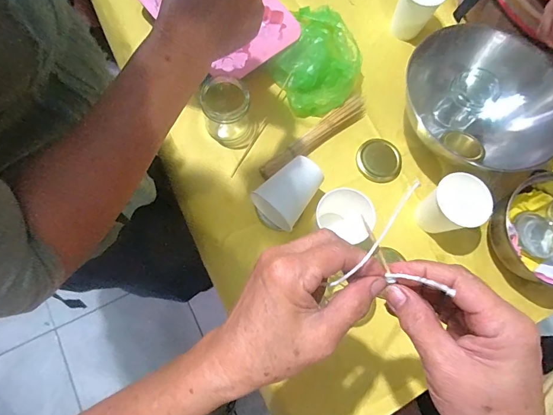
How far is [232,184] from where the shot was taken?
1.720 ft

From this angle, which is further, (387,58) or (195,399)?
(387,58)

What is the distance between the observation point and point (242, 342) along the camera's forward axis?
0.217m

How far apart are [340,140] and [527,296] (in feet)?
1.158

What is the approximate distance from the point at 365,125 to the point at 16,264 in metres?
0.493

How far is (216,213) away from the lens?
0.523 metres

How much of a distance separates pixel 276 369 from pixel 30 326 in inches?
42.61

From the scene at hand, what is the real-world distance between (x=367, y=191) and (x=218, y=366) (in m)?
0.385

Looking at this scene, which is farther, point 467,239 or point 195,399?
point 467,239

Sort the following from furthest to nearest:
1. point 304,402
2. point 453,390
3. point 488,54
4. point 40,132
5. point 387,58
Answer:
point 387,58, point 488,54, point 304,402, point 40,132, point 453,390

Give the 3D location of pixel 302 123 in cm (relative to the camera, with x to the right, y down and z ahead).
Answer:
(4.2, -13.5, 56.1)

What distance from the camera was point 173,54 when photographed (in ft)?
0.856

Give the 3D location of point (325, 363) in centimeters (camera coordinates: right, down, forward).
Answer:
(6.5, 20.8, 46.5)

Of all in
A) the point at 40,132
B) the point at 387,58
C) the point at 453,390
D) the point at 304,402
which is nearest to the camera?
the point at 453,390

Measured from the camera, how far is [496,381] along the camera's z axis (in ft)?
0.631

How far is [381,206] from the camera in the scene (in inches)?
21.07

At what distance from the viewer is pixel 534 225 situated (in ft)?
1.719

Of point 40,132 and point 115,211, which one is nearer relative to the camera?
point 115,211

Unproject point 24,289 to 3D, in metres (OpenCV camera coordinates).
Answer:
(-0.157, 0.051, 0.217)

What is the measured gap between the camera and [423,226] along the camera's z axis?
526 mm

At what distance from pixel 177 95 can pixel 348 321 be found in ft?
0.683

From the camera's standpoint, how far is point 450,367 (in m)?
0.204

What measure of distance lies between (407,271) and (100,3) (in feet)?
2.315
